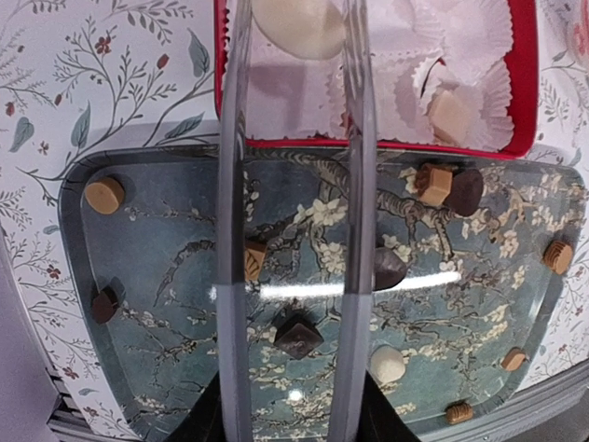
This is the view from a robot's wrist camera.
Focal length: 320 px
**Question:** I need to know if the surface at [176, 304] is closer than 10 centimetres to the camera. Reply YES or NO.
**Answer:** NO

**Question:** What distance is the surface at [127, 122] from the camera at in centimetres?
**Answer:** 18.2

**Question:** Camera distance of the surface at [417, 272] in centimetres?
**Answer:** 22.8

